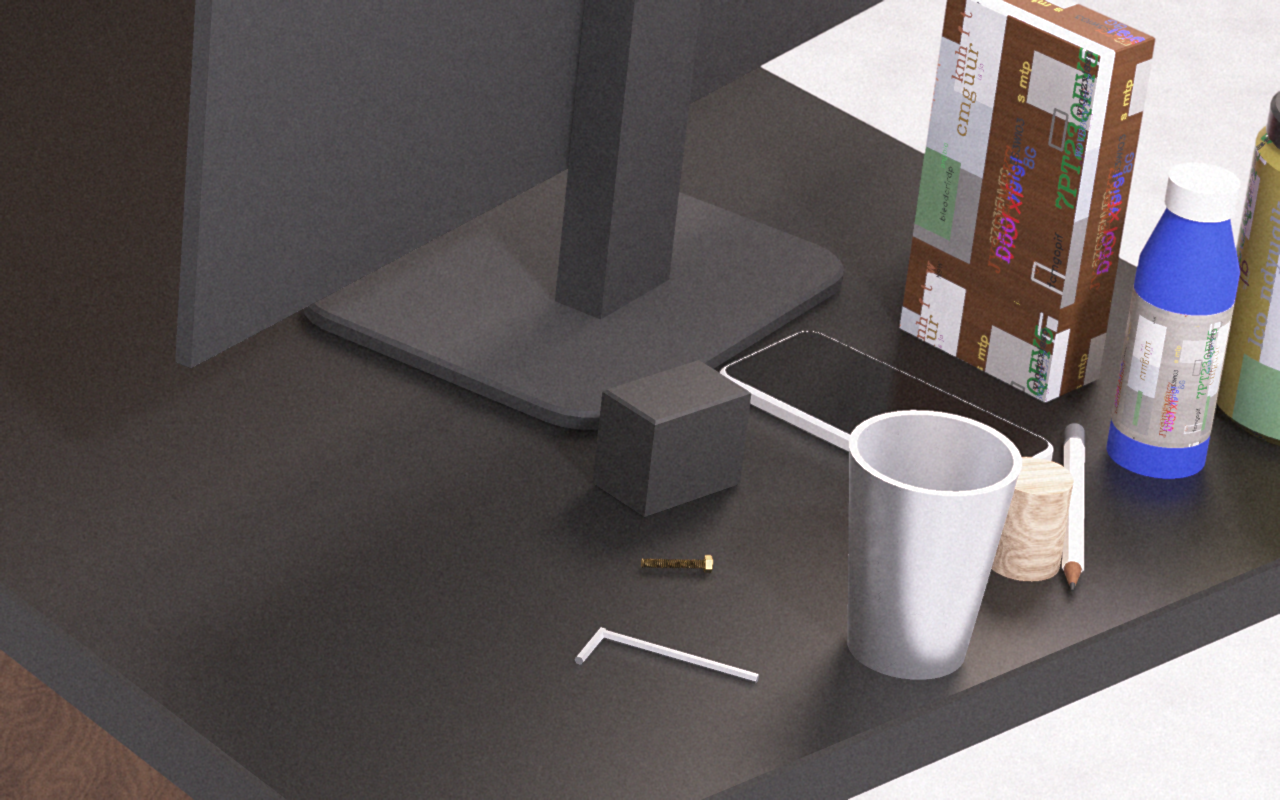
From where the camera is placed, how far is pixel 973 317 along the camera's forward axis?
1.962 m

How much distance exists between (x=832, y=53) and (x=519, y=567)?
227.4cm

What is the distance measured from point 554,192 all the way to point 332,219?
289 millimetres

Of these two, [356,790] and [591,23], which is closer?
[356,790]

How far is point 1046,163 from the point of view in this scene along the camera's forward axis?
1.906 meters

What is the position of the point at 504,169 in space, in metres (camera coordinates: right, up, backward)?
(-0.058, 0.099, -1.892)

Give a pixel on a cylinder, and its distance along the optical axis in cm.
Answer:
(1035, 522), 179.4 cm

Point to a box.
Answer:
[1026,189]

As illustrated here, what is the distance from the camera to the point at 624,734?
1673 mm

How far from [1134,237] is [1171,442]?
1.853m

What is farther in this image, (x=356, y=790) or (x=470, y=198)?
(x=470, y=198)

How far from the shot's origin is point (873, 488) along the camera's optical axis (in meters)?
1.691

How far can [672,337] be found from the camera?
6.383 feet

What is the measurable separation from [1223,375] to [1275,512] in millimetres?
87

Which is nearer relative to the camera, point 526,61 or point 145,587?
point 145,587

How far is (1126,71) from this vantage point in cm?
188.7

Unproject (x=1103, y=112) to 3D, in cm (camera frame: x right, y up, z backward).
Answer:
(19.8, 12.3, -188.7)

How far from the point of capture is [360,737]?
1653 mm

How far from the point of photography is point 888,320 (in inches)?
78.89
